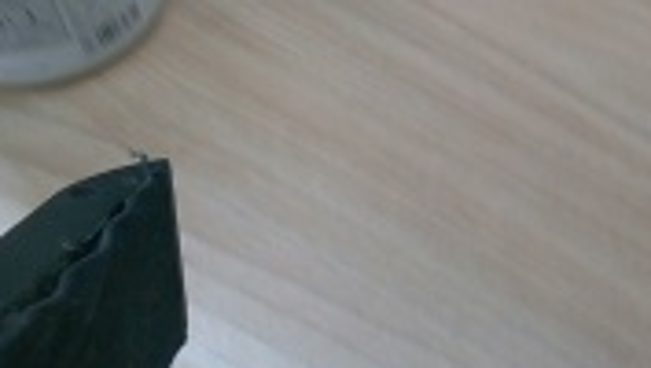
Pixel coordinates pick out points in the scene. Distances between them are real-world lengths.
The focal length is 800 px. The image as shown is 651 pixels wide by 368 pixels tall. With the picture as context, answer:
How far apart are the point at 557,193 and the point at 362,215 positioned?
52 millimetres

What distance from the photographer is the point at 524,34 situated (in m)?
0.237

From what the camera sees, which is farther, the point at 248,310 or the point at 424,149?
the point at 424,149

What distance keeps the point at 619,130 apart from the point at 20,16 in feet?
0.522

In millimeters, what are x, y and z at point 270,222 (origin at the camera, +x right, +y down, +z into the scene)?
(-13, 9, 207)

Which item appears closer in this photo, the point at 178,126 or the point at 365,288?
the point at 365,288

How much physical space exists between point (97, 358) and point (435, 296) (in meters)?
0.126

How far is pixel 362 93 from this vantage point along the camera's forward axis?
22.8 cm

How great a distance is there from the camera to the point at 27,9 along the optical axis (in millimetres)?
206

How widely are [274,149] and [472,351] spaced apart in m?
0.076

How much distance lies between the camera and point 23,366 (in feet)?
0.220

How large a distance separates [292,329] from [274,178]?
1.66 inches

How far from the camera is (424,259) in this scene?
0.655ft

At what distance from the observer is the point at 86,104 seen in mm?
230

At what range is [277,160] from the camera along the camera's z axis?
0.217 m

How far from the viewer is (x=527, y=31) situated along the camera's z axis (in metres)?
0.238

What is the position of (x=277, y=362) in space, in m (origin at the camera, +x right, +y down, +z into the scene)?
(-0.010, 0.040, 0.188)

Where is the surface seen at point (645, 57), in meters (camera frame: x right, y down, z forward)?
(0.098, -0.039, 0.231)

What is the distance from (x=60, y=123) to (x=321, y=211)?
75 millimetres

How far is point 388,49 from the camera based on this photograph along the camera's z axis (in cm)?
23.6

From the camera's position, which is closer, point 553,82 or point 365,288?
point 365,288
